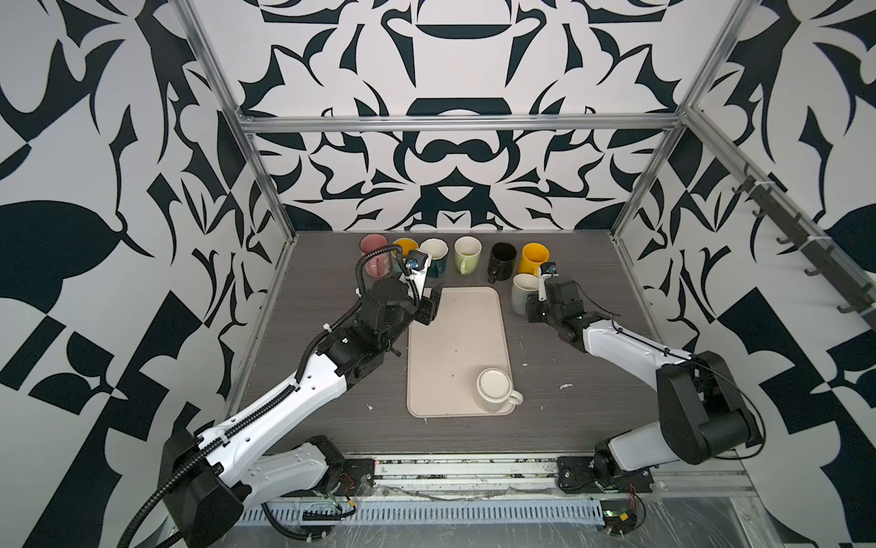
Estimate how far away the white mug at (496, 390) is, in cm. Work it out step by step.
Edges: (479, 401), (512, 379)
Physical size ≈ 9.3 cm
Size in pixels = √((512 − 479)² + (401 − 379)²) = 40 px
Focal length ≈ 350 px
Distance = focal length × physical size / size in pixels = 350 × 9.3 / 40 = 81.4 cm
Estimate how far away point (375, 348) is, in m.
0.554
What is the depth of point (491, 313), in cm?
101.9
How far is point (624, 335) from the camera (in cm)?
58.4
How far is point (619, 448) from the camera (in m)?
0.635
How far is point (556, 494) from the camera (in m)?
0.733
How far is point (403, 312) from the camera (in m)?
0.562
